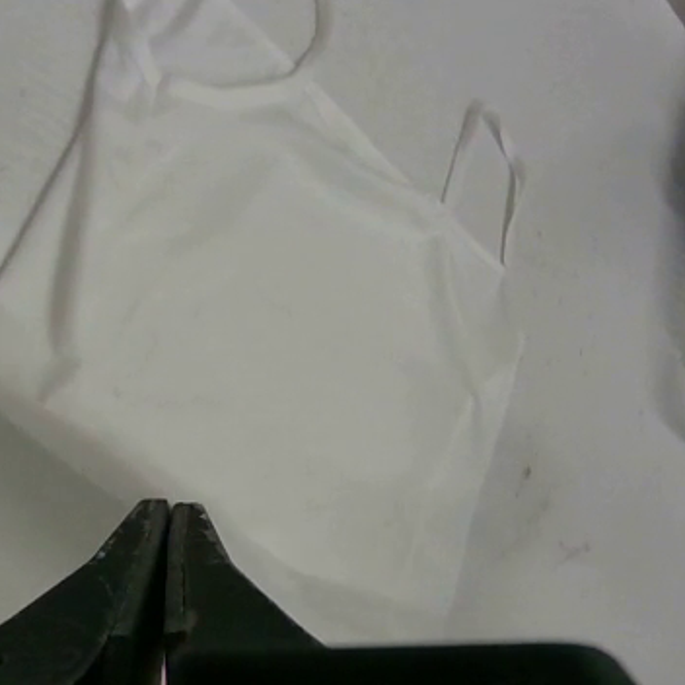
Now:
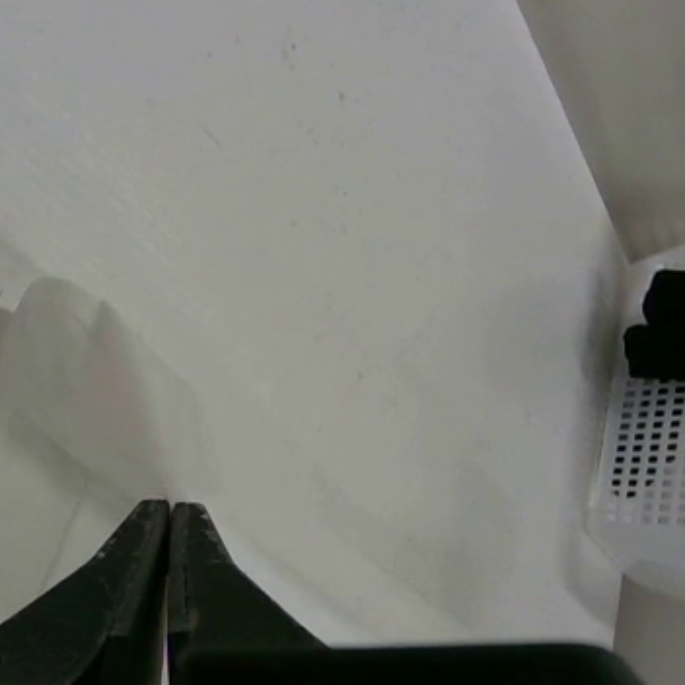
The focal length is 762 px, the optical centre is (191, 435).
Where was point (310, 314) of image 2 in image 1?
[316, 125]
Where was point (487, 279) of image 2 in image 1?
[525, 102]
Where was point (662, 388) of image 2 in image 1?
out of view
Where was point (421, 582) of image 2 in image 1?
[470, 386]
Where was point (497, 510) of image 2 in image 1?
[560, 331]
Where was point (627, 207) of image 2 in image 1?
out of view
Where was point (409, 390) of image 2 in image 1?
[436, 202]
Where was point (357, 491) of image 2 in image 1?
[384, 289]
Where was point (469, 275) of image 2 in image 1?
[501, 97]
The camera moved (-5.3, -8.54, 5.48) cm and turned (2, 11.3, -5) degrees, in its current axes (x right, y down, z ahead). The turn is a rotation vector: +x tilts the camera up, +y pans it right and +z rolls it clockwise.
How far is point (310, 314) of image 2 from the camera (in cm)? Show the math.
In image 1: (316, 125)
Lens distortion: small
Without the rotation = (316, 125) rotated by (-2, -11.3, 5) degrees = (189, 165)
Disparity in y = 165 − 314 = -149 px
Pixels from centre = 165 − 435 = -270 px
Depth = (focal length × move down − pixels from centre × move ahead) / disparity = (762 × (-8.54) − (-270) × 5.48) / (-149) = (-6507.48 − (-1479.6)) / (-149) = -5027.88 / (-149) = 33.7 cm
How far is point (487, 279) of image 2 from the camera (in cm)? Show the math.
In image 1: (525, 102)
Lens distortion: small
Without the rotation = (525, 102) rotated by (-2, -11.3, 5) degrees = (379, 175)
Disparity in x = 379 − 487 = -108 px
Pixels from centre = 379 − 191 = 188 px
Depth = (focal length × move right − pixels from centre × move ahead) / disparity = (762 × (-5.3) − 188 × 5.48) / (-108) = (-4038.6 − 1030.24) / (-108) = -5068.84 / (-108) = 46.9 cm
